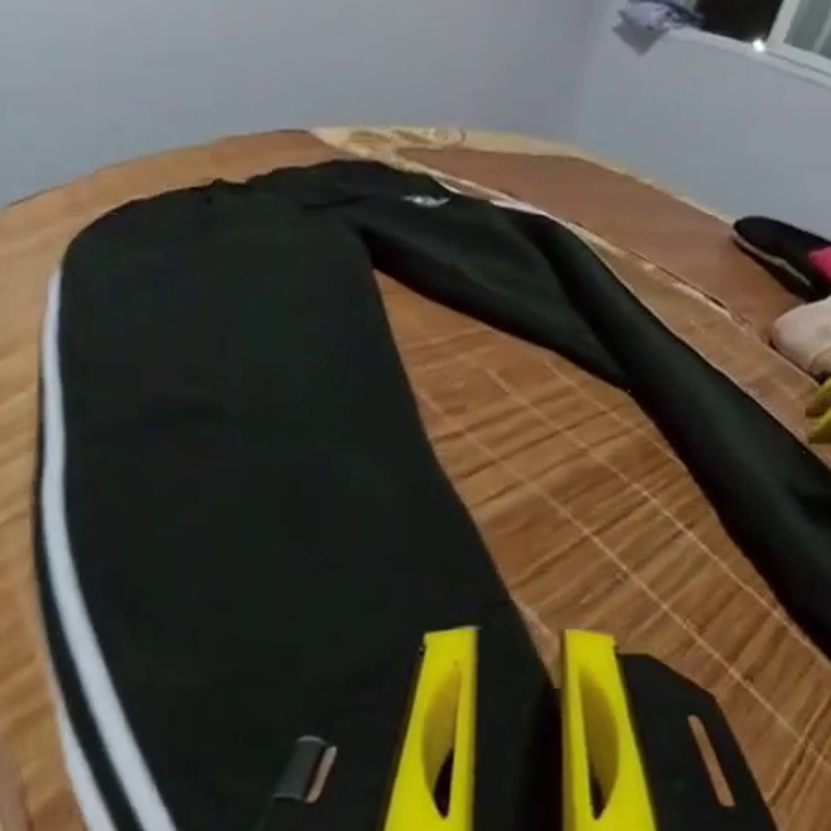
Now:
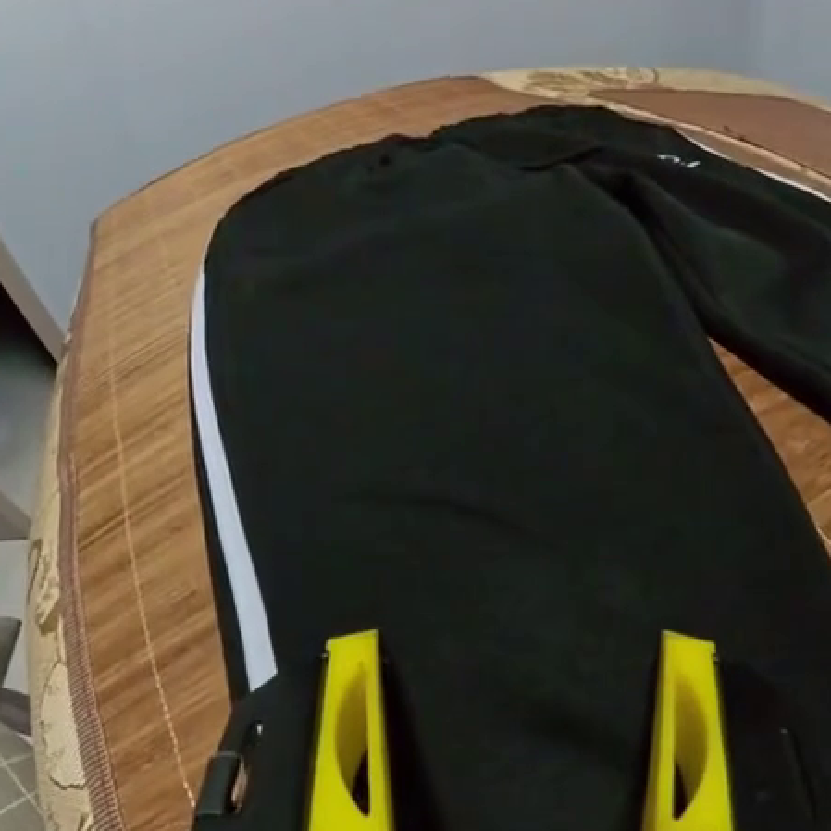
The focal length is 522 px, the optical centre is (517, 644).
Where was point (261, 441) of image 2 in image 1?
[94, 393]
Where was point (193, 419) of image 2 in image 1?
[42, 394]
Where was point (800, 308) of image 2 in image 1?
[488, 309]
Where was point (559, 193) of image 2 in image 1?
[327, 234]
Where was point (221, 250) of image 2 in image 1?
[72, 267]
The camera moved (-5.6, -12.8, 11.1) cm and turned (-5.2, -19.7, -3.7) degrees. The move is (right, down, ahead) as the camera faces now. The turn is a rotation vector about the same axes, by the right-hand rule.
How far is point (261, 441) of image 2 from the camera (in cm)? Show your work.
Same point in image 1: (94, 393)
Lens distortion: too large to triangulate
Depth: about 25.5 cm
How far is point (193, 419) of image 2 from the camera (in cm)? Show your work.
Same point in image 1: (42, 394)
Lens distortion: too large to triangulate
Depth: about 28.2 cm
